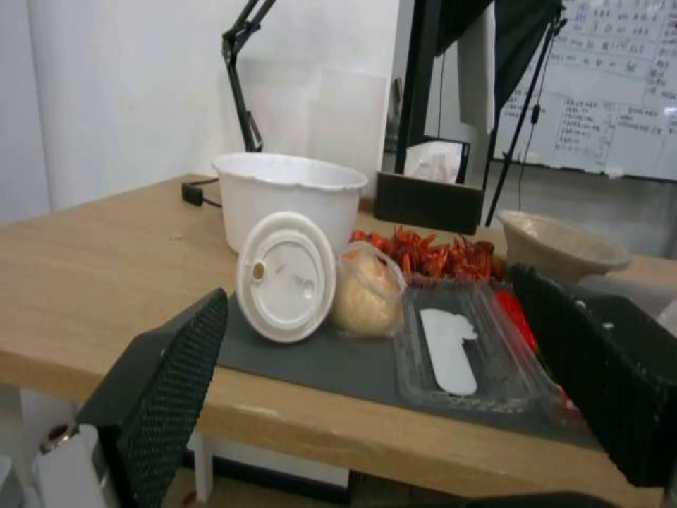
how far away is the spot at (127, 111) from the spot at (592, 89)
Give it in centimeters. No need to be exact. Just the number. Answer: 279
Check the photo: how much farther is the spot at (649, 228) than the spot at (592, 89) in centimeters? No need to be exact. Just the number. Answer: 44
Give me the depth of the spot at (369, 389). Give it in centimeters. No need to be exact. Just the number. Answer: 27
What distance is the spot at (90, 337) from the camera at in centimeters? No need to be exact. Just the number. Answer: 28
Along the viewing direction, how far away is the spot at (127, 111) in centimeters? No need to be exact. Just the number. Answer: 86
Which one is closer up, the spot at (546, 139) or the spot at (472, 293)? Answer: spot at (472, 293)
